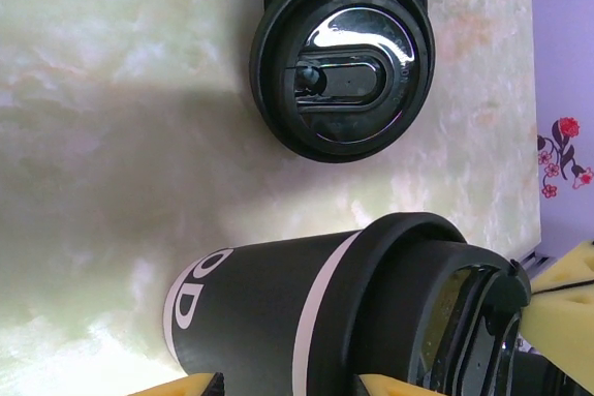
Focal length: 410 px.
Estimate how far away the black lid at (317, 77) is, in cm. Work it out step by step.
True span ≈ 8.5 cm
Edges: (251, 77), (431, 77)
Span in pixels = 431 - 251 = 180 px
Depth = focal length * true span / span in pixels = 410 * 8.5 / 180 = 19.4 cm
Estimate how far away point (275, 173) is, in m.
0.23
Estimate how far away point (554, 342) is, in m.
0.13
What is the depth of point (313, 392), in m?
0.10
